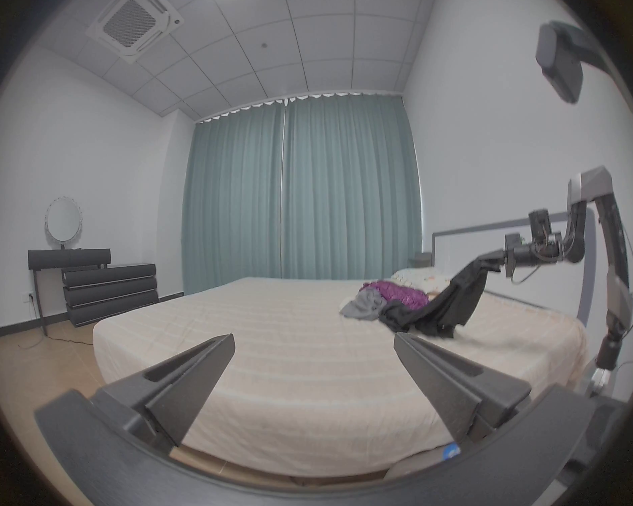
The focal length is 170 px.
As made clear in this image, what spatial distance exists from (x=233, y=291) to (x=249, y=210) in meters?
1.257

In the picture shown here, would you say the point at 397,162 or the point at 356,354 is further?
the point at 397,162

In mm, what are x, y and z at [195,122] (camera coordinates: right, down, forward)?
(-2057, -2230, 2145)

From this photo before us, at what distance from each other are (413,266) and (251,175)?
2.304 meters

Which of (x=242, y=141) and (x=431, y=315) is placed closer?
(x=431, y=315)

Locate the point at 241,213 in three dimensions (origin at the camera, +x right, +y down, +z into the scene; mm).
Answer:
(-958, -506, 2096)

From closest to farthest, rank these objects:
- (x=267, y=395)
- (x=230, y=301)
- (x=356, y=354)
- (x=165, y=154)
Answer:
1. (x=267, y=395)
2. (x=356, y=354)
3. (x=230, y=301)
4. (x=165, y=154)

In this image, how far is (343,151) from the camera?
6.357 ft

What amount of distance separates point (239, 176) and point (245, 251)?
1.014 m

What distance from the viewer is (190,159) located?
218.9 centimetres

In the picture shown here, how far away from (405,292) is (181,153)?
3298 millimetres

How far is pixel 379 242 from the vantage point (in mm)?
1936

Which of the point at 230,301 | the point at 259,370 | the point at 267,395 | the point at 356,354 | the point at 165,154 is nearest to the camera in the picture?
the point at 267,395

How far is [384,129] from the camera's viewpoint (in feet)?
6.117

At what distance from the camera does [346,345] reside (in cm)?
50.5

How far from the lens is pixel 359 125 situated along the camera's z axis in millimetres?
1903

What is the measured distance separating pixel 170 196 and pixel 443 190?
335.1 centimetres

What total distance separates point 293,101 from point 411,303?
2.813 metres

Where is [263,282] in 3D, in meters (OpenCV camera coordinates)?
(-0.474, 0.268, 1.520)

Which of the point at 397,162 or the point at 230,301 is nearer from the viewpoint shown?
the point at 230,301

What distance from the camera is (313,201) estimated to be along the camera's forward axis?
6.550 feet

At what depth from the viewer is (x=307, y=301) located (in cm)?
98.4

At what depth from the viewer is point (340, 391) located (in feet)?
1.035
